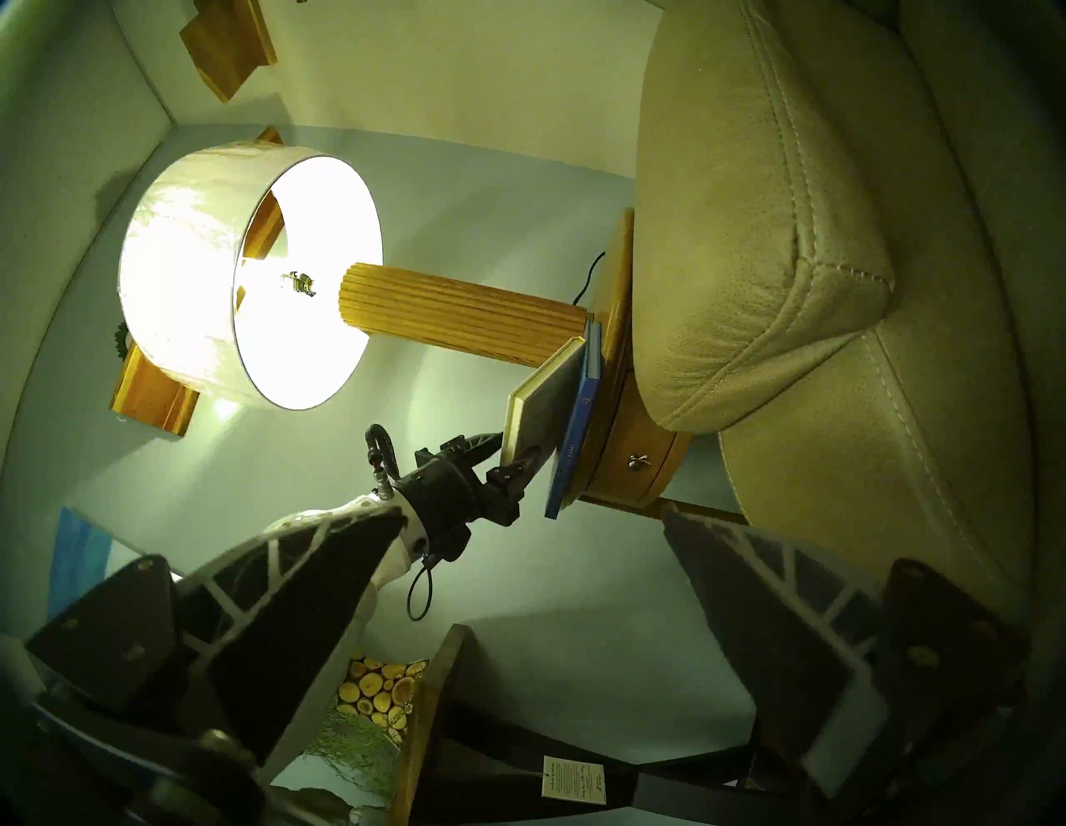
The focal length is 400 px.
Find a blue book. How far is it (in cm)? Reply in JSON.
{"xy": [568, 454], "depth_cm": 41.6}
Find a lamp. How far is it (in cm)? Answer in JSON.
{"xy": [250, 331], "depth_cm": 102.0}
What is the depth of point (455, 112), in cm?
119.0
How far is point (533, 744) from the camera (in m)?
0.656
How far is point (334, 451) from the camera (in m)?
0.974
